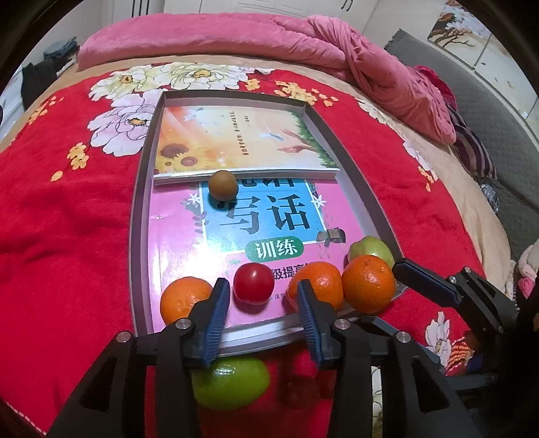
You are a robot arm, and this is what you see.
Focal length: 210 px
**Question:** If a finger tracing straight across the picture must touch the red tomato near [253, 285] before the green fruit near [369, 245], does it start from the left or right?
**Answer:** left

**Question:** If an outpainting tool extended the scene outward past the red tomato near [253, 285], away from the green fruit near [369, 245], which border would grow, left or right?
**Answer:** left

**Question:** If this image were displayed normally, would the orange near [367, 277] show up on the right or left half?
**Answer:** right

